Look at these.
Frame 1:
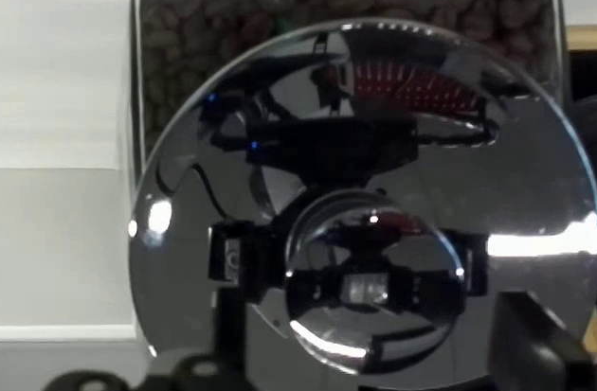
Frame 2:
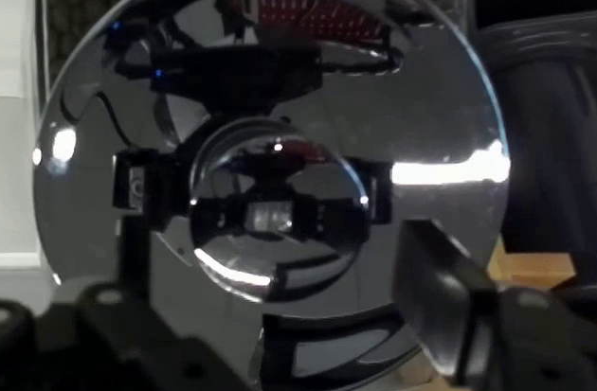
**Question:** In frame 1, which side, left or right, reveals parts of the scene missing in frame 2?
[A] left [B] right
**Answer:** [A] left

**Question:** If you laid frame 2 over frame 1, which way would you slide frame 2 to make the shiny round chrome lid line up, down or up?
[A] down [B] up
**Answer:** [A] down

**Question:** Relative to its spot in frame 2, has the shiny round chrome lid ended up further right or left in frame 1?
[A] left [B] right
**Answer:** [B] right

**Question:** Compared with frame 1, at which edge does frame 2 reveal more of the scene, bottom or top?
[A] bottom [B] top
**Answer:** [A] bottom

